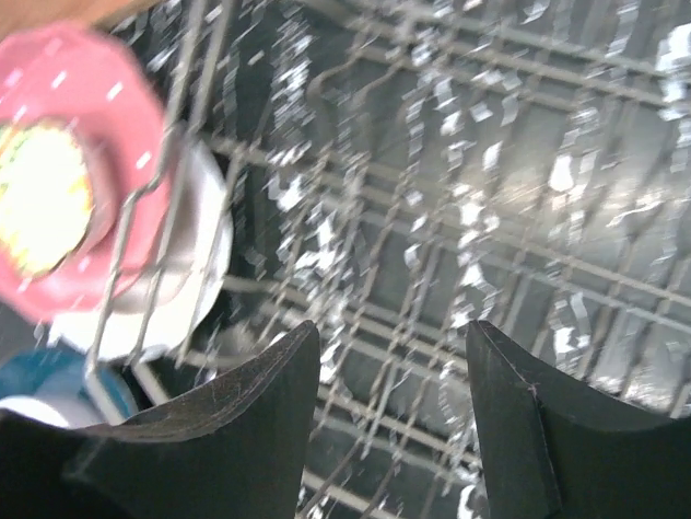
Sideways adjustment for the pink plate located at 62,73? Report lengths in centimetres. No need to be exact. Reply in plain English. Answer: Measured left/right from the fingertips, the pink plate located at 62,73 sits 23 centimetres left.
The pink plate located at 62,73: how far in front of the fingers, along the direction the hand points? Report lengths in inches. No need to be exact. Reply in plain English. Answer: To be level with the pink plate located at 62,73, the gripper must still advance 9 inches.
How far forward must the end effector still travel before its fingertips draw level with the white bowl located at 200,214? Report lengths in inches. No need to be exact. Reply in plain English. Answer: Along the gripper's pointing direction, the white bowl located at 200,214 lies ahead of the fingertips by 6 inches.
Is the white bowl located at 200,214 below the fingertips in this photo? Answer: No.
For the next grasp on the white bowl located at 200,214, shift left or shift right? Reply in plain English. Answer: The white bowl located at 200,214 lies to the gripper's left.
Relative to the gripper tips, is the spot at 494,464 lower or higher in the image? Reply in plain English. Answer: In the image, the spot at 494,464 appears lower than the gripper tips.
